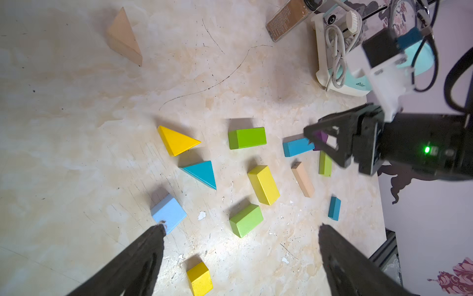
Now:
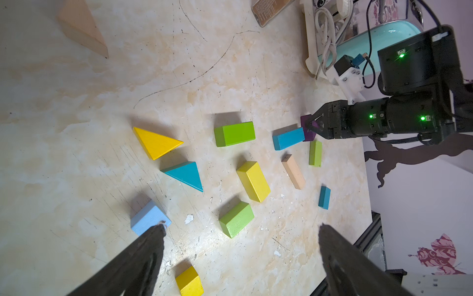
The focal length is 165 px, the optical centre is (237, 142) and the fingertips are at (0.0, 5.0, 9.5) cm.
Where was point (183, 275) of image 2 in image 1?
[194, 270]
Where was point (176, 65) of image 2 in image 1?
[197, 74]
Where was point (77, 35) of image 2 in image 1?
[119, 46]
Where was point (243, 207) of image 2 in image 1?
[253, 208]
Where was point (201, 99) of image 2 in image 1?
[218, 104]
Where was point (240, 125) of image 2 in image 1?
[253, 130]
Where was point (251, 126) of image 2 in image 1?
[263, 131]
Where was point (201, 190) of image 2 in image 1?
[215, 188]
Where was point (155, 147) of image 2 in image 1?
[176, 144]
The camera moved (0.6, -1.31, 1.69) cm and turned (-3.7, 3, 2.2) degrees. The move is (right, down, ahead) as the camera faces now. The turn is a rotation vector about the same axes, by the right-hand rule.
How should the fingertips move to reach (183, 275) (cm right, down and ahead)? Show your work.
In image 1: (194, 270)
Lens distortion: small
With the camera's turn undone = (194, 270) rotated by (3.7, -3, -2.2) degrees = (191, 257)
Parallax in y = 257 - 275 = -18 px
Pixels from centre = 257 - 142 = 115 px
Depth = (focal length * move down - pixels from centre * move ahead) / parallax = (165 * (-1.31) - 115 * 1.69) / (-18) = (-216.15 - 194.35) / (-18) = -410.5 / (-18) = 22.8 cm
Right of the camera ≈ -7.5 cm
Down from the camera ≈ 17.3 cm
Offset = (right, down, depth) - fingertips = (-7.5, 17.3, 22.8) - (0.0, 5.0, 9.5) = (-7.5, 12.3, 13.3) cm
Between the fingers? no
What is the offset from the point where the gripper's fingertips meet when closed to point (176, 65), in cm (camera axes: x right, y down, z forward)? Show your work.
In image 1: (197, 74)
Lens distortion: small
With the camera's turn undone = (197, 74) rotated by (3.7, -3, -2.2) degrees = (183, 62)
Parallax in x = 183 - 176 = 7 px, too small to triangulate
Depth ≈ 24.2 cm
Right of the camera ≈ -9.0 cm
Down from the camera ≈ -10.4 cm
Offset = (right, down, depth) - fingertips = (-9.0, -10.4, 24.2) - (0.0, 5.0, 9.5) = (-9.0, -15.4, 14.7) cm
Between the fingers? no
